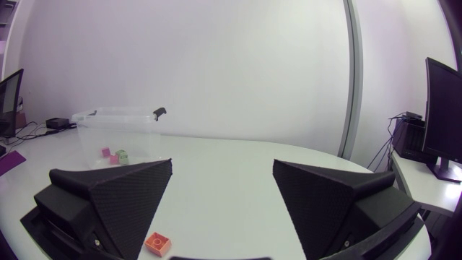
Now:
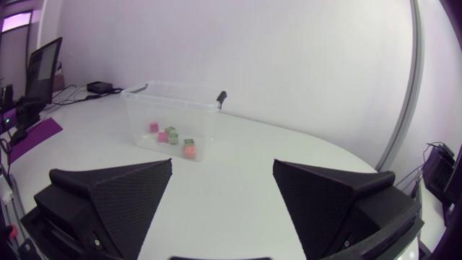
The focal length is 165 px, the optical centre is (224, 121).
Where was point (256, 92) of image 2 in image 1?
[200, 109]
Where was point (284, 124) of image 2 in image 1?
[233, 136]
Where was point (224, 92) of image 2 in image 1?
[162, 108]
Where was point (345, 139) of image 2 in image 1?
[299, 138]
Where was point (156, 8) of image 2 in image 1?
[104, 40]
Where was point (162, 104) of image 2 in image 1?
[106, 122]
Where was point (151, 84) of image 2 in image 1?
[99, 111]
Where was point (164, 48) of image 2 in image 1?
[112, 78]
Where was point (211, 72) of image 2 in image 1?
[156, 97]
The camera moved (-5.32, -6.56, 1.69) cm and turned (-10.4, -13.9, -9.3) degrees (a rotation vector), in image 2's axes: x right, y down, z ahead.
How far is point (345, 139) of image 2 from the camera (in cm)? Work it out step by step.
Same point in image 1: (299, 138)
Lens distortion: too large to triangulate
Estimated depth ≈ 68.7 cm
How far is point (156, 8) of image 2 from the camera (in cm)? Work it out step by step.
Same point in image 1: (104, 40)
Lens distortion: too large to triangulate
Estimated depth ≈ 69.6 cm
